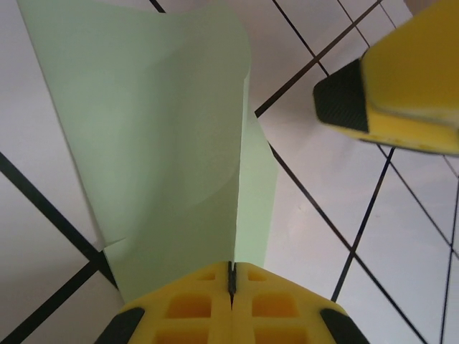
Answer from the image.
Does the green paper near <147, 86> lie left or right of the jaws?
left
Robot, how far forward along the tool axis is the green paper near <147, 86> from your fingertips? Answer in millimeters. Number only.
62
